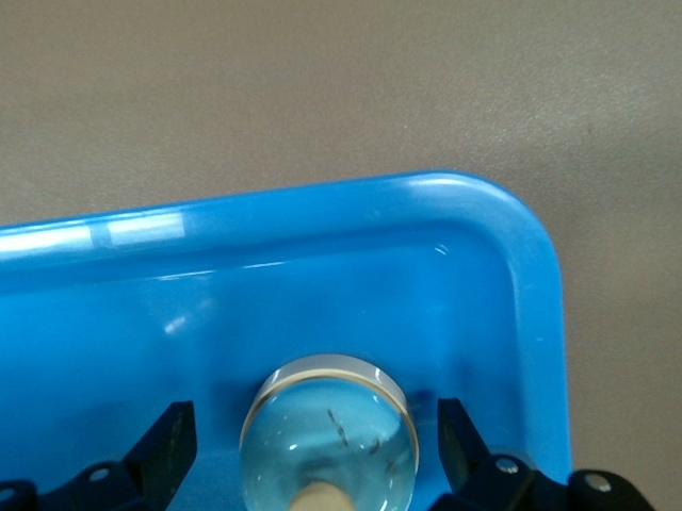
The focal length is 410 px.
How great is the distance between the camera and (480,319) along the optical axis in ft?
0.46

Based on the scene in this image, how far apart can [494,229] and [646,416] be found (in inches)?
4.18

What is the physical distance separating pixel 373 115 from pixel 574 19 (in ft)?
0.24

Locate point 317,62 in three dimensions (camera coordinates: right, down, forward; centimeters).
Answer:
(-0.9, -6.7, 14.2)

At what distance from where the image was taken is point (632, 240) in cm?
14.6

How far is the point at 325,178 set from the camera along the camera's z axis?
0.15 meters

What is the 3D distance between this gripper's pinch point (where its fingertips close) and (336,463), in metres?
0.04

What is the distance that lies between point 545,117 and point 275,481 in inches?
5.86

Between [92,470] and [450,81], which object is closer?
[92,470]

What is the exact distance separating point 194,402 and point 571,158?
165 mm

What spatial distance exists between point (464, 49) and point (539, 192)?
0.183 feet

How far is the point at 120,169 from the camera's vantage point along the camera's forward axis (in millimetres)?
150

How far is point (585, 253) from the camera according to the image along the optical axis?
0.15m

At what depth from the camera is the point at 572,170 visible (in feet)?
0.47

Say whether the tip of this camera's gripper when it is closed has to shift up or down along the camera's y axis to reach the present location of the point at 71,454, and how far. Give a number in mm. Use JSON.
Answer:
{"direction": "down", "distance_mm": 19}

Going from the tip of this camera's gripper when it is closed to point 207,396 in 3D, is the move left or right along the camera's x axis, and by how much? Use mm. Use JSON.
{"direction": "left", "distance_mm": 42}

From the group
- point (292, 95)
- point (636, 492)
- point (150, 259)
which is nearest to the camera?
point (636, 492)

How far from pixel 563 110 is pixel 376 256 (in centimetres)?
8.2

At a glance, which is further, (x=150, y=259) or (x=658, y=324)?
(x=658, y=324)

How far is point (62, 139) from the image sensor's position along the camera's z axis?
0.489ft

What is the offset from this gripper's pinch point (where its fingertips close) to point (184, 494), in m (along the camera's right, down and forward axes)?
(-0.053, 0.036, 0.000)

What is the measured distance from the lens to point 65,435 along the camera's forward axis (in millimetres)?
162

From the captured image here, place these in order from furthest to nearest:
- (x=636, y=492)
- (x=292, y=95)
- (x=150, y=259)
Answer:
(x=292, y=95) → (x=150, y=259) → (x=636, y=492)

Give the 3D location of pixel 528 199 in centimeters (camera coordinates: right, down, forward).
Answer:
(6.5, -2.0, 14.5)

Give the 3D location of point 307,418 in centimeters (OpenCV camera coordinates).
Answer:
(-1.1, 5.0, 12.8)

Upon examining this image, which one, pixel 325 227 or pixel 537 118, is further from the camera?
pixel 537 118

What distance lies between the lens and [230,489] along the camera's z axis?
163 mm
